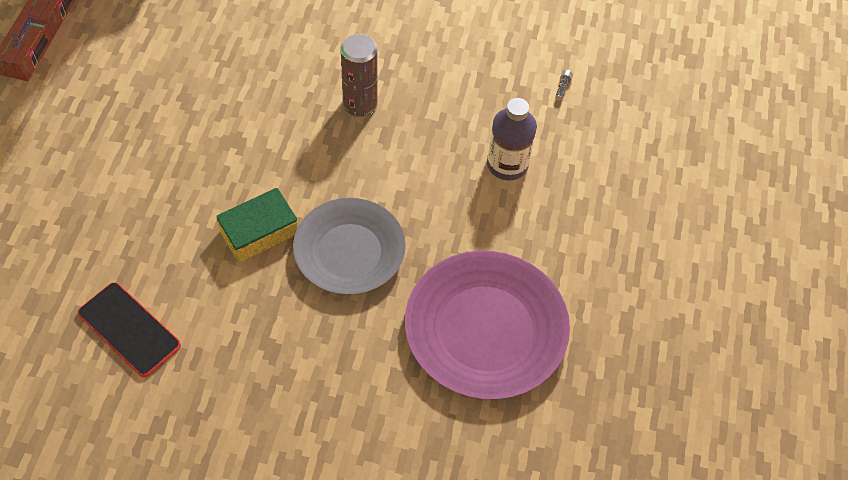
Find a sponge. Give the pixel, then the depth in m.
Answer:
[257, 224], 1.464 m

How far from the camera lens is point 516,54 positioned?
1.694 metres

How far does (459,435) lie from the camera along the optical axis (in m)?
1.361

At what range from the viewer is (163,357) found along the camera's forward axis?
1.392 metres

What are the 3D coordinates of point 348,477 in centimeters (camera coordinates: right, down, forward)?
(-9.4, 29.7, 132.7)

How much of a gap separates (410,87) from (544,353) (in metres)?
0.490

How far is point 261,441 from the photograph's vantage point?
134.6cm

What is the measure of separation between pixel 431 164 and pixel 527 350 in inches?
12.93

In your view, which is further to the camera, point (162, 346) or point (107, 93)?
point (107, 93)

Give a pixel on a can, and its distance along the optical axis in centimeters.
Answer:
(359, 74), 152.7 centimeters

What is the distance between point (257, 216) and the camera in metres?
1.471

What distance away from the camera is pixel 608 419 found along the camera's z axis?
1.380 m

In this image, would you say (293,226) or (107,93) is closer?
(293,226)

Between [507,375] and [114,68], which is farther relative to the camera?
[114,68]

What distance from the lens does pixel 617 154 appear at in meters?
1.600

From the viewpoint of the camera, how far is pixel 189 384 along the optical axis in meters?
1.382

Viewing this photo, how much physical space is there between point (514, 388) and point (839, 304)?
1.590 ft

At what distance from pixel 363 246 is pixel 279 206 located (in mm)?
130

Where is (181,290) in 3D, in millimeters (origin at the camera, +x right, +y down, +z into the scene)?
(-332, 69, 1453)
